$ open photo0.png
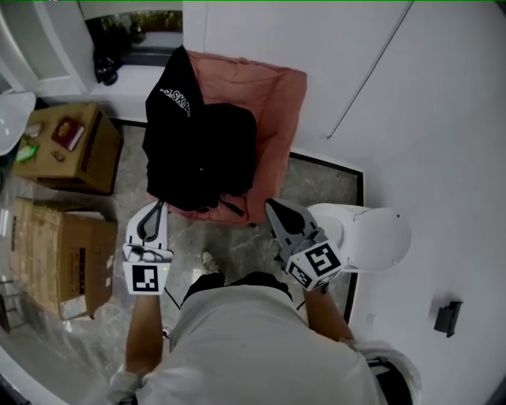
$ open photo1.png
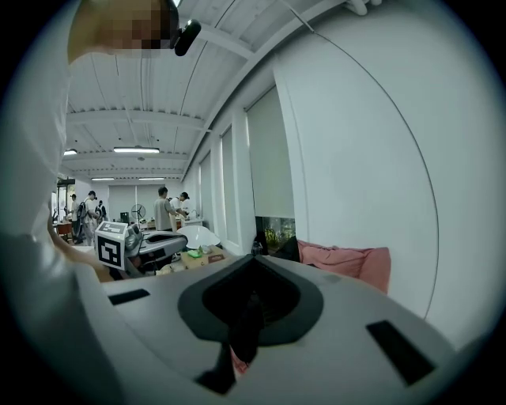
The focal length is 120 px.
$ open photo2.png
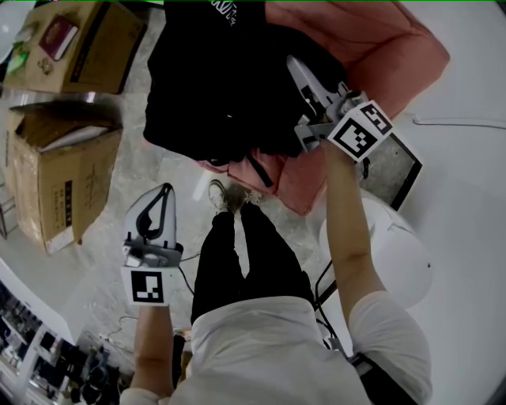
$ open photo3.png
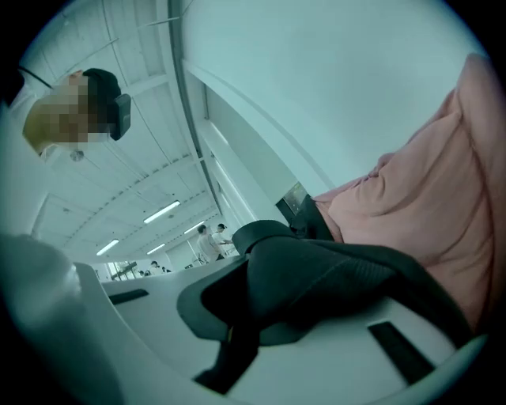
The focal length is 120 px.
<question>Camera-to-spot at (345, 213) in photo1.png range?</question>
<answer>0.62 meters.</answer>
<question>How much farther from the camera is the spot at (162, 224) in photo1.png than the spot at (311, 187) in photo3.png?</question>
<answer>1.99 meters.</answer>
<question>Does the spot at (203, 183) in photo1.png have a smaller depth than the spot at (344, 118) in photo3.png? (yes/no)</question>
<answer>No.</answer>
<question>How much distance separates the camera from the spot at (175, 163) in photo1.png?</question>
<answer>4.28 meters.</answer>
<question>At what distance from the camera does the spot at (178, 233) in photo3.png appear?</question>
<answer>5.06 meters.</answer>
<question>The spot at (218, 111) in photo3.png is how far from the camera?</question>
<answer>1.30 meters.</answer>
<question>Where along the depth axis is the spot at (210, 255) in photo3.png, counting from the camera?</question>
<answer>2.70 meters.</answer>
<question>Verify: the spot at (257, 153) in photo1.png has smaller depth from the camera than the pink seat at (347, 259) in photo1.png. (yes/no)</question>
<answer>No.</answer>
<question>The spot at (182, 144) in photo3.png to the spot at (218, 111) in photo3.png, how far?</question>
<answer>1.36 meters.</answer>
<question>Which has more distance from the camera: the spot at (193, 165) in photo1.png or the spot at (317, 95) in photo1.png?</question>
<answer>The spot at (193, 165) in photo1.png.</answer>
